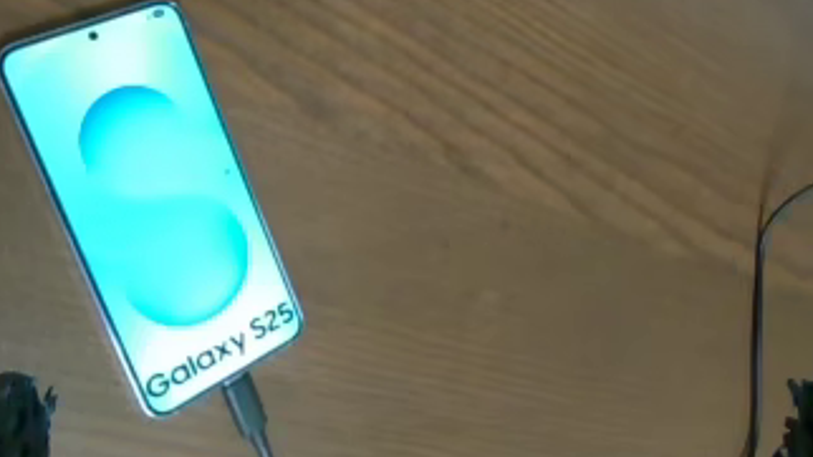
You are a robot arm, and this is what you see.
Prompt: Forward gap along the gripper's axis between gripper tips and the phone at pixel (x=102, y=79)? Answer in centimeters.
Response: 20.3 centimeters

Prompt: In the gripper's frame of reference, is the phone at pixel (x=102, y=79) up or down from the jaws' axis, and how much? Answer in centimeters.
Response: down by 4.0 centimeters

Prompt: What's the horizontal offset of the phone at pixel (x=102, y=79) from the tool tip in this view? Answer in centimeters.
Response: left by 11.3 centimeters

